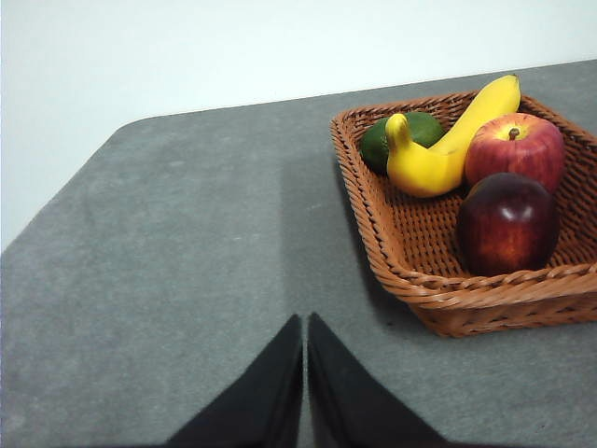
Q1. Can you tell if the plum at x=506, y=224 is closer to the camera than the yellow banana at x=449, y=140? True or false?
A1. true

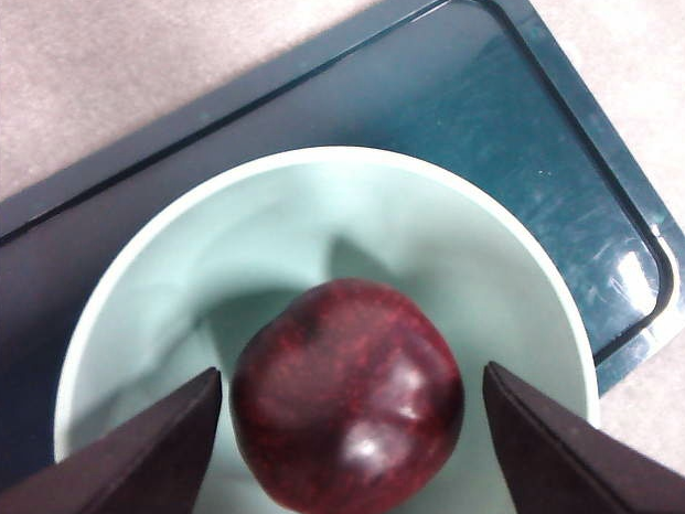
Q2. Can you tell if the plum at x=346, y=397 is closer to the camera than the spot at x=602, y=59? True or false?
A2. true

